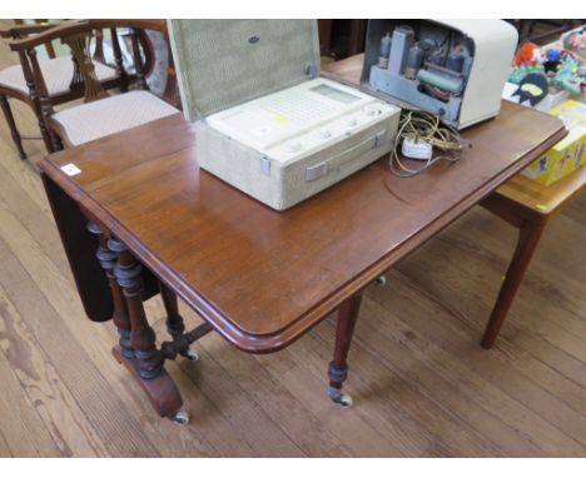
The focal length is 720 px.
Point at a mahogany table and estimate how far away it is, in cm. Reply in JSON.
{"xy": [251, 238], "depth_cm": 134.5}
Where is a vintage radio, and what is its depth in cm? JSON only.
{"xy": [274, 108], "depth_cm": 151.0}
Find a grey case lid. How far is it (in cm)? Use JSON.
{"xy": [239, 60], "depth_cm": 148.9}
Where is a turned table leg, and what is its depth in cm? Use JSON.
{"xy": [144, 338], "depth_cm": 174.2}
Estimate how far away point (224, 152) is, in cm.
142.9
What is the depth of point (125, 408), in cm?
191.5
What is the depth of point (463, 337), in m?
2.147
